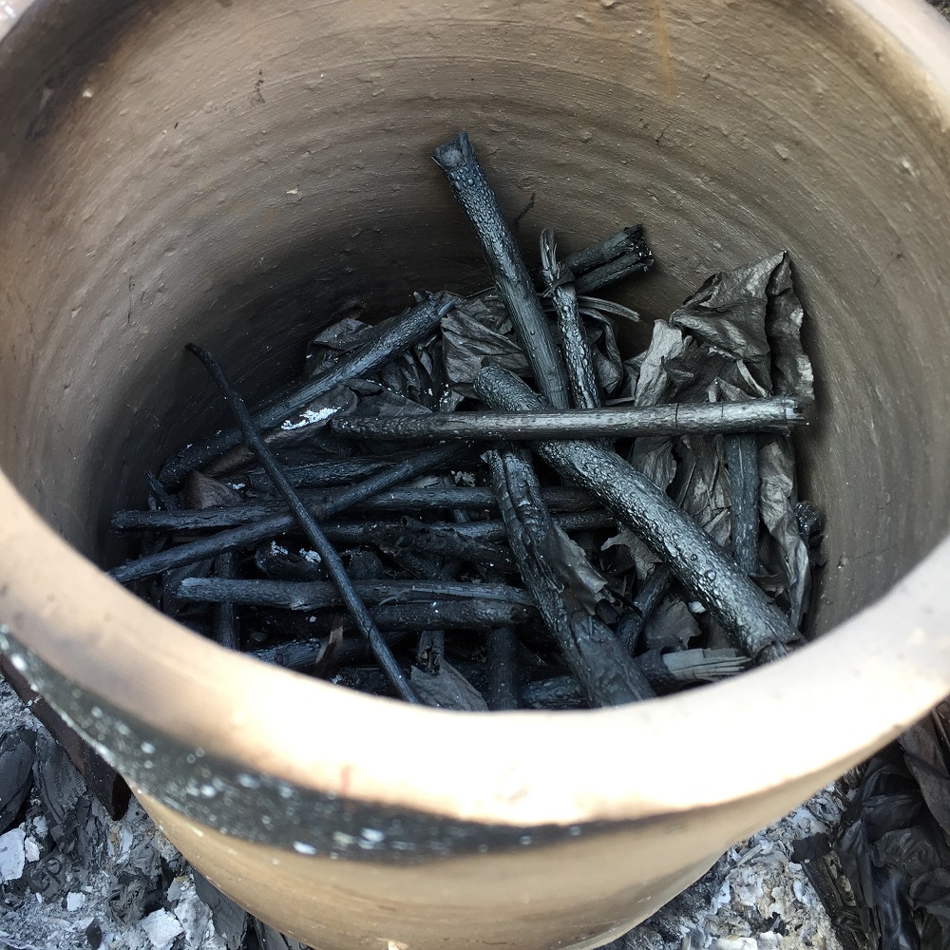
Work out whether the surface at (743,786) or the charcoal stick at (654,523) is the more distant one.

The charcoal stick at (654,523), it's more distant.

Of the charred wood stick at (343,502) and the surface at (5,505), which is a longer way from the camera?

The charred wood stick at (343,502) is farther.

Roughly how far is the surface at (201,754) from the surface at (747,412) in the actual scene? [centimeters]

They're about 19 cm apart.

